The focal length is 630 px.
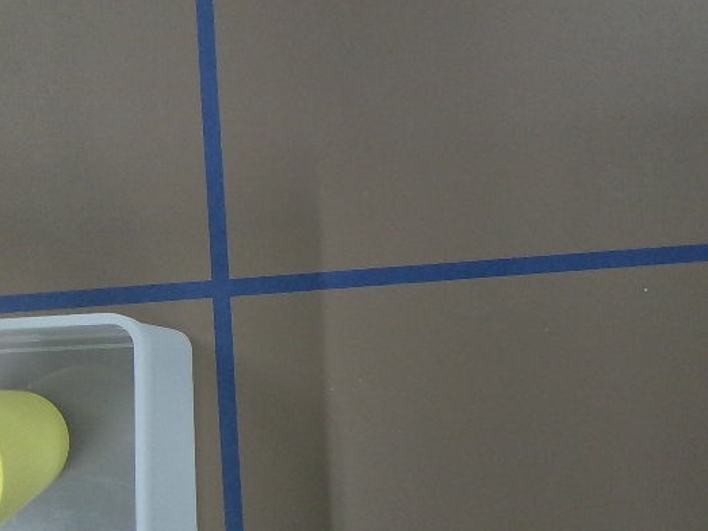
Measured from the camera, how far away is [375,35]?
369 millimetres

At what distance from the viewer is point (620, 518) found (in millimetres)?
345

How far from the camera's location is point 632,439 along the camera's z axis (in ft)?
1.141

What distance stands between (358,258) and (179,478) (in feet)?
0.488

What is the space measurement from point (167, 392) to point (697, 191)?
30.9cm

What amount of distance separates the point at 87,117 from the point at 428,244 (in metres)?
0.210

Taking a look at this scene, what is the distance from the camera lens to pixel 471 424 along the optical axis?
1.149ft

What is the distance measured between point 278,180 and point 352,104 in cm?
6.2

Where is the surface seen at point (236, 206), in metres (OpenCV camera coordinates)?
(-0.067, -0.034, 0.363)

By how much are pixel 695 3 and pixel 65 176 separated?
38.1 cm

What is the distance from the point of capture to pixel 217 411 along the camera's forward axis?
354 mm

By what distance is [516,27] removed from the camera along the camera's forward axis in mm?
368

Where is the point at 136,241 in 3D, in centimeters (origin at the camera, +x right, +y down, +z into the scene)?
(-12.4, -1.3, 36.2)

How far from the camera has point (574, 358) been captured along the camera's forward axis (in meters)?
0.352

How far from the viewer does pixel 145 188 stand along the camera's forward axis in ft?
1.196

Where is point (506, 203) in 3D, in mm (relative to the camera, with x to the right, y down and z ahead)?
(88, -35, 360)

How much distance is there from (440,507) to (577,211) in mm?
184

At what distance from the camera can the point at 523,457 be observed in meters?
0.348
